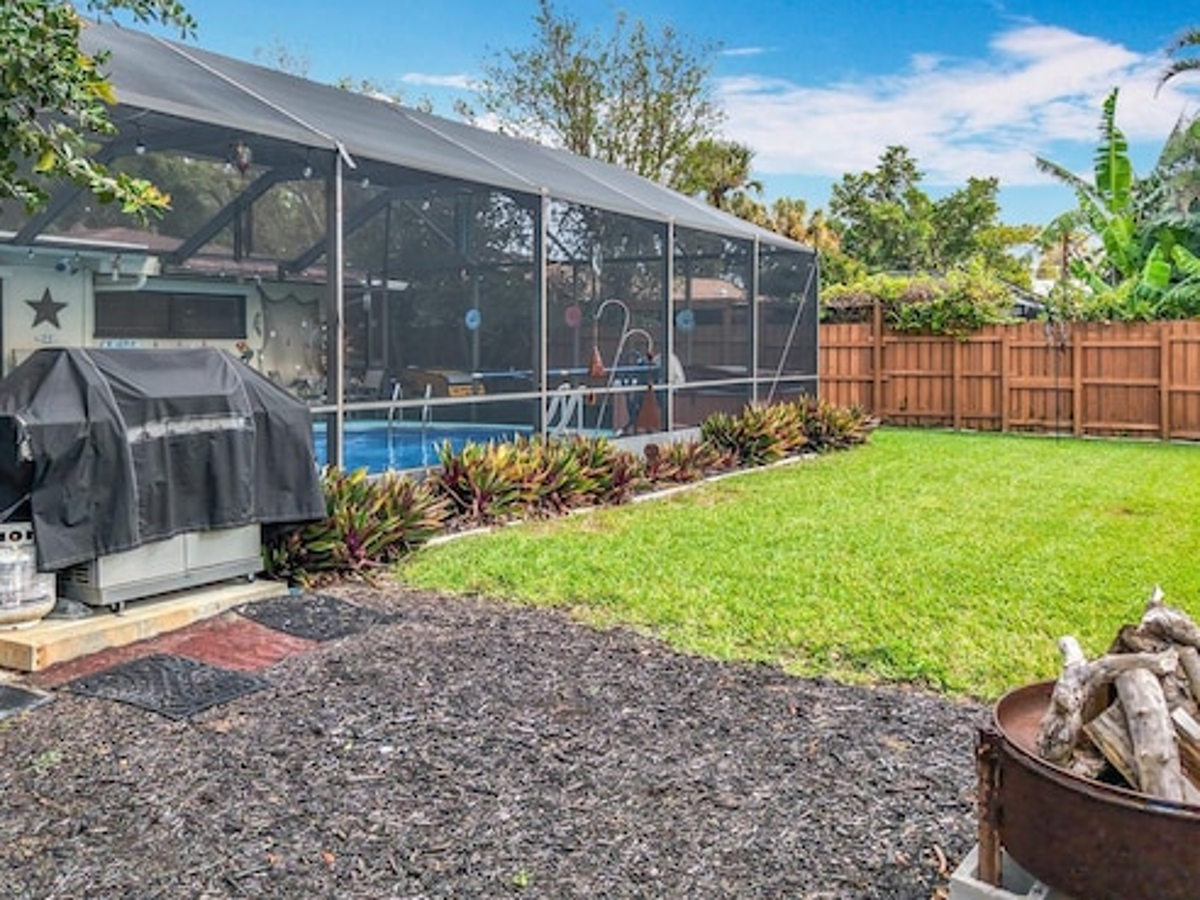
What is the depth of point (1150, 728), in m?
2.058
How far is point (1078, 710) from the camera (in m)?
2.223
